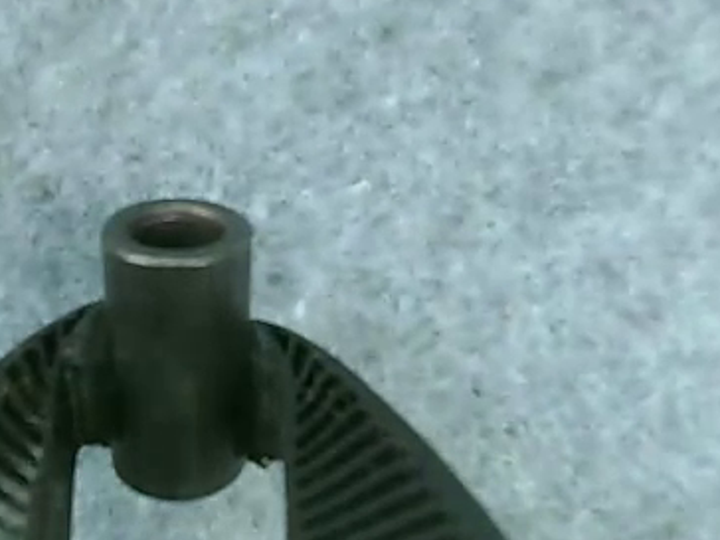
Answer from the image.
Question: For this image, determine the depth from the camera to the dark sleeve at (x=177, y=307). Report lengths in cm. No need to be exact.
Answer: 10 cm from the camera.

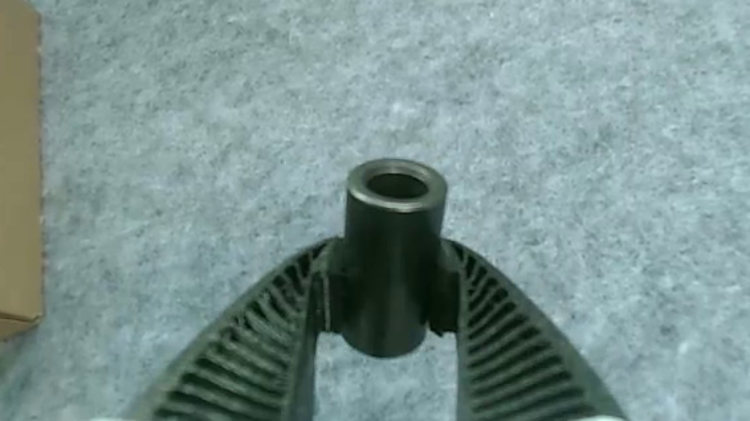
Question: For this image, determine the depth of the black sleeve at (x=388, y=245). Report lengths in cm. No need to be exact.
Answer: 11 cm from the camera.

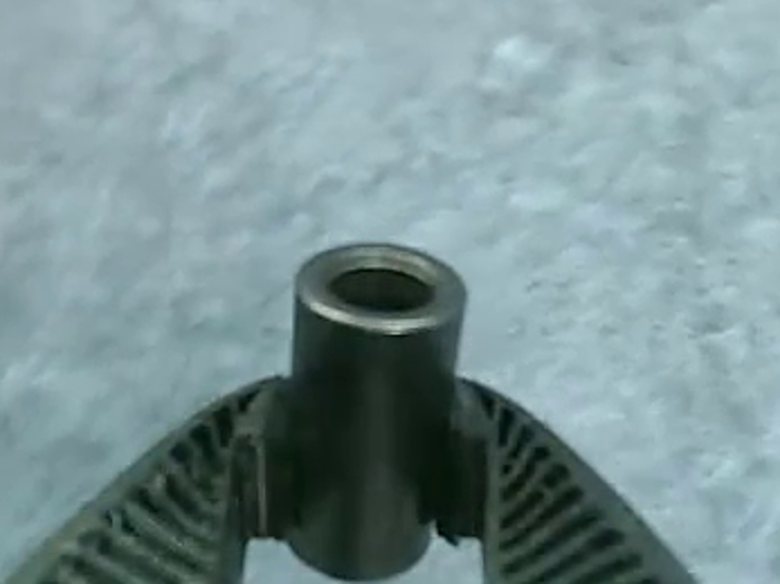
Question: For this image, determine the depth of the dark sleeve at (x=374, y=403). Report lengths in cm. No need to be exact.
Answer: 11 cm from the camera.

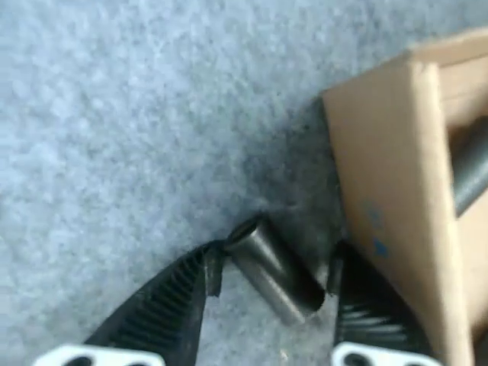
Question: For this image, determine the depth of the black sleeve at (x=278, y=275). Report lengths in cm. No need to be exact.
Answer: 10 cm from the camera.

